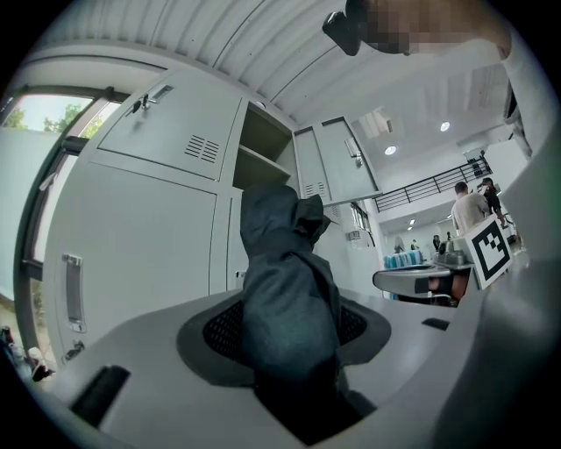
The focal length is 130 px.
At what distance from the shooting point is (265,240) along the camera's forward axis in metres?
0.103

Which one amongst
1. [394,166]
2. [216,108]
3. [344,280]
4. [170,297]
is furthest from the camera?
[394,166]

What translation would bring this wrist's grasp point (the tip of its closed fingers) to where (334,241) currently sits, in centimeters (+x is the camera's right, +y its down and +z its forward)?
(21.1, 1.9, 41.3)

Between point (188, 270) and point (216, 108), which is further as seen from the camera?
point (216, 108)

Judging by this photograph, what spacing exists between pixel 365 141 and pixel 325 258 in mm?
5857

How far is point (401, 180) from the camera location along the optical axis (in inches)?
184.18

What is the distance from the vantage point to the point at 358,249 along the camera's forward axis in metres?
0.703

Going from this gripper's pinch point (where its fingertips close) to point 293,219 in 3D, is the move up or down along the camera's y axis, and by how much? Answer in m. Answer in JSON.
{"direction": "up", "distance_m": 0.057}

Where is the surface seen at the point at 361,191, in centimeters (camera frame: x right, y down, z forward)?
(25.0, -10.1, 37.0)

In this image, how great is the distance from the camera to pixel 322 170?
45.2cm

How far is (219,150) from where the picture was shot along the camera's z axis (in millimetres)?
268

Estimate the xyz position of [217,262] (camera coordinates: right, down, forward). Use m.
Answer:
(-0.110, 0.067, 0.212)

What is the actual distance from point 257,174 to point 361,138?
5661 millimetres

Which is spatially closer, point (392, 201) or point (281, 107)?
point (281, 107)

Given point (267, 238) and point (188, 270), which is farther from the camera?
point (188, 270)

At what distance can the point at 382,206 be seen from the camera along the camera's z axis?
5493mm

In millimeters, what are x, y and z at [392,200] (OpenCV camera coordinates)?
(5261, -1127, 5161)

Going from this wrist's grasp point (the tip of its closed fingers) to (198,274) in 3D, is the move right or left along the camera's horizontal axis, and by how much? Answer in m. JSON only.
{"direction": "left", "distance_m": 0.141}

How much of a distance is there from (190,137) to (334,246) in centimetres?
57.5

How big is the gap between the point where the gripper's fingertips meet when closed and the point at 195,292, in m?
0.166

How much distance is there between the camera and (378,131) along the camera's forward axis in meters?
3.724

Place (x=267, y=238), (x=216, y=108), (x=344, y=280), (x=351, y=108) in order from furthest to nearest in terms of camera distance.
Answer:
(x=351, y=108) > (x=344, y=280) > (x=216, y=108) > (x=267, y=238)

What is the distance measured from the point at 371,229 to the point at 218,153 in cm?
634.5

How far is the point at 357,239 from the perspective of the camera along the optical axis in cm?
80.9

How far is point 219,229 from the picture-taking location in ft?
0.754

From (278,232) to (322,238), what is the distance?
0.388 m

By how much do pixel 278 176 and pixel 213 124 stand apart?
315 millimetres
